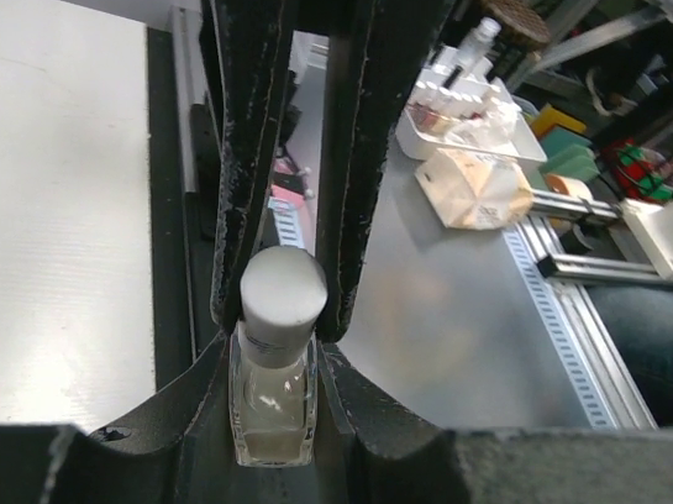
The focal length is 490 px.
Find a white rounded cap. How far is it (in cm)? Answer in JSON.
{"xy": [282, 287], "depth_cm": 8.7}
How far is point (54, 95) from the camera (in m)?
0.512
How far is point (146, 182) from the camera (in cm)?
50.1
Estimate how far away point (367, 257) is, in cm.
56.4
